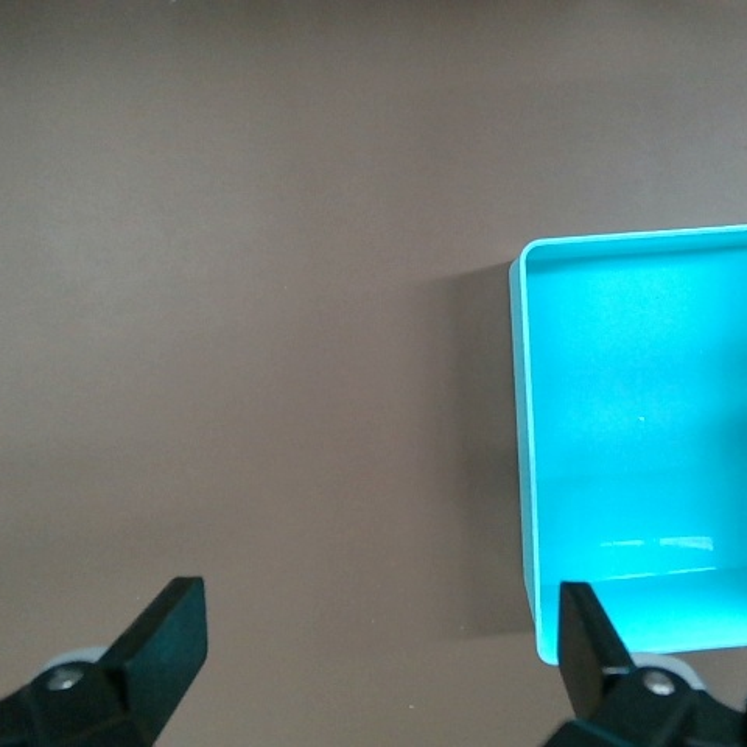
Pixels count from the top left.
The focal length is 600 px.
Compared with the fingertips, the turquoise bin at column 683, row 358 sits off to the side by two hundred forty millimetres to the right.
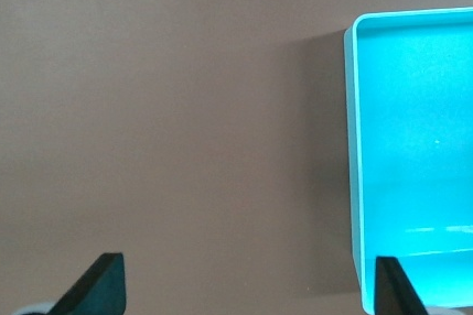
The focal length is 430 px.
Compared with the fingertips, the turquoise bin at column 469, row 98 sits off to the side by two hundred forty-seven millimetres to the right.
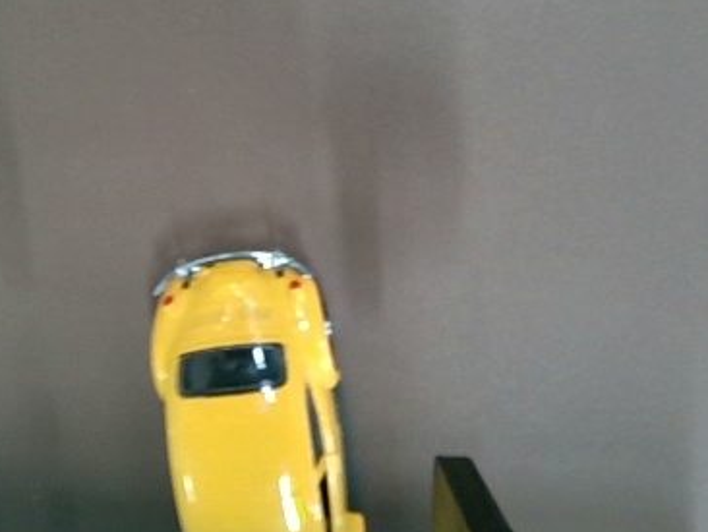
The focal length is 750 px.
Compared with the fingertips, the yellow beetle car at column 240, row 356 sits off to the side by four millimetres to the right.
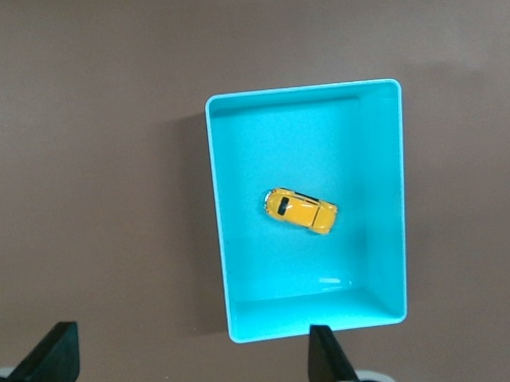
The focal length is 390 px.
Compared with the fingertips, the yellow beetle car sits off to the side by one hundred twelve millimetres to the right.
